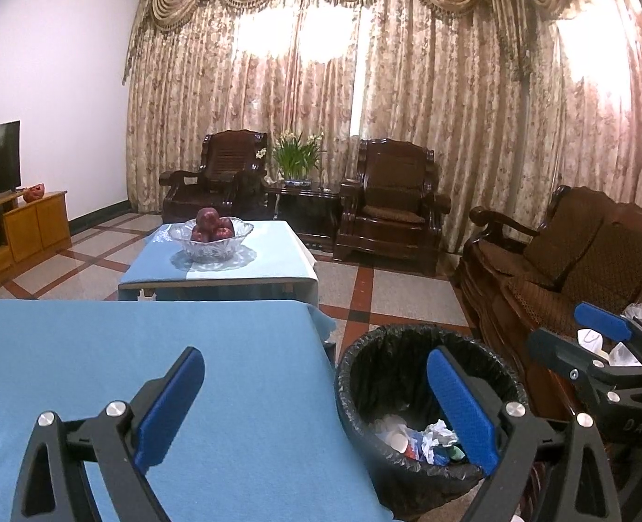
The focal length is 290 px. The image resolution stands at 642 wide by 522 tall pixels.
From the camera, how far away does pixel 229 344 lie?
49.3 centimetres

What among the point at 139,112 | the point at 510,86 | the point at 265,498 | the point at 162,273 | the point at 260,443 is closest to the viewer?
the point at 265,498

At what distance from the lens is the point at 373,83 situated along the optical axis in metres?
2.358

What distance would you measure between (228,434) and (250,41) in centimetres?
338.1

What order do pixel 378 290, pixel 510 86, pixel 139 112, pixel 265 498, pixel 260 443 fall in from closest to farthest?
pixel 265 498 → pixel 260 443 → pixel 378 290 → pixel 510 86 → pixel 139 112

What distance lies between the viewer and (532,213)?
2.128 meters

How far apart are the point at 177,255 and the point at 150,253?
4.28 inches

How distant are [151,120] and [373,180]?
287.0 cm

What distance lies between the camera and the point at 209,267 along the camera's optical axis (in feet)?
2.563

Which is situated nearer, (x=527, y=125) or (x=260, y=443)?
(x=260, y=443)

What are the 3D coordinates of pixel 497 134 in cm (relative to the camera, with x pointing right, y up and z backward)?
(177.9, 129.2, -227.8)

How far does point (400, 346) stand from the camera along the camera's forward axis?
52.6 cm

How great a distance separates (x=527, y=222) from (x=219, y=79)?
352.7 cm

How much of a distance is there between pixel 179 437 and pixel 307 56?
10.134 feet

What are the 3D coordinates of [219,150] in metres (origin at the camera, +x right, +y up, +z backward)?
(-1.045, 1.162, -2.688)

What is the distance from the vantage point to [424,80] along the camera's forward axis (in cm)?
223.2

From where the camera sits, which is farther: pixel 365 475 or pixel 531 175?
pixel 531 175

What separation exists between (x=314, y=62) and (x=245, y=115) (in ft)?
2.965

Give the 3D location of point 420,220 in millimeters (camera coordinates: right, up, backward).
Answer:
(767, 318, -2102)

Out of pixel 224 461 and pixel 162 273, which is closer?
pixel 224 461

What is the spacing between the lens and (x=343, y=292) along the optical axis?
1754 millimetres

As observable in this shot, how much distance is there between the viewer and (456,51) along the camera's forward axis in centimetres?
203.2

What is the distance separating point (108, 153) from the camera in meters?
2.763
